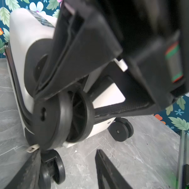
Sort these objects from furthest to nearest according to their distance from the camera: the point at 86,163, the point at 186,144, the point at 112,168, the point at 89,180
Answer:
the point at 186,144, the point at 86,163, the point at 89,180, the point at 112,168

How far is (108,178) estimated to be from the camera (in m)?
0.068

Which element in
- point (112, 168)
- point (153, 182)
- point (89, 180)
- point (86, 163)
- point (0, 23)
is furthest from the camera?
point (0, 23)

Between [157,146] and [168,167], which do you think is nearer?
[168,167]

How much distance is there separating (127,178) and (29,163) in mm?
302

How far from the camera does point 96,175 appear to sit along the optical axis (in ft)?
0.834

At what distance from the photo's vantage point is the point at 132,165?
0.325 m

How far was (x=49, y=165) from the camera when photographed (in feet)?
0.559

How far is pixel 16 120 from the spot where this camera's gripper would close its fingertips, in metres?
0.239

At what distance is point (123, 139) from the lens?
34.3cm

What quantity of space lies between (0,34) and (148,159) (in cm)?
69.1

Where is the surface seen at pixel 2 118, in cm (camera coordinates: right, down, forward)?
(-23.7, 6.0, 22.6)

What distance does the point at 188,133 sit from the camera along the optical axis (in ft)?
1.857

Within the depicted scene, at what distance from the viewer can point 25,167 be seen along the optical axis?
0.056m

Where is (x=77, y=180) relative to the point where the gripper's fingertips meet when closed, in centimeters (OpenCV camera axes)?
(-1.5, 12.4, 13.4)

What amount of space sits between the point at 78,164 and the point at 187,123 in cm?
52.2

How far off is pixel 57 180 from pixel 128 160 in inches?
8.71

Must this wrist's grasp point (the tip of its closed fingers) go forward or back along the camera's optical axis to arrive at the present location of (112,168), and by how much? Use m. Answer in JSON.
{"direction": "back", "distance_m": 0.018}

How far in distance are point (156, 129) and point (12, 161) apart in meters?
0.525

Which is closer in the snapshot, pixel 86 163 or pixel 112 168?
pixel 112 168

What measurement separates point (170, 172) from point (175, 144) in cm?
15.4

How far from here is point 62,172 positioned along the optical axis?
175mm

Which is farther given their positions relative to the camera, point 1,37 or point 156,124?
point 156,124

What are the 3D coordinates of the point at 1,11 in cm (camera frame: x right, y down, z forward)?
(-35.1, -29.8, 33.4)

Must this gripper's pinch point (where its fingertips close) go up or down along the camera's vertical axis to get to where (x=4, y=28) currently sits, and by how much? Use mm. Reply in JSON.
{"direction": "up", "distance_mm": 309}

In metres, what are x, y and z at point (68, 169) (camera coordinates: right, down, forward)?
(-0.059, 0.159, 0.231)

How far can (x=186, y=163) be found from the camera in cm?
43.0
